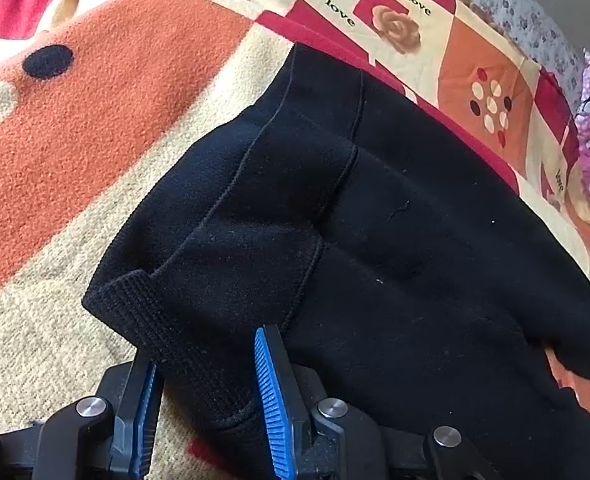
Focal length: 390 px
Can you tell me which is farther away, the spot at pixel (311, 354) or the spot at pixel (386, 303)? The spot at pixel (386, 303).
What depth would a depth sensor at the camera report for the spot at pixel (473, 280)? 7.7 in.
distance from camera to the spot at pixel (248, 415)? 4.1 in.
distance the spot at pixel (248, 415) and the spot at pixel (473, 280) 5.8 in.
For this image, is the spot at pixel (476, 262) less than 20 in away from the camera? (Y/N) Y.
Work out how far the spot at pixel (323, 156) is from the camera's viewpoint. 7.5 in.
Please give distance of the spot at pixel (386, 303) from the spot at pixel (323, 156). 3.0 in.
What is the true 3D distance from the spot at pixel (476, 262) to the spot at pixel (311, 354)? 4.7 in.
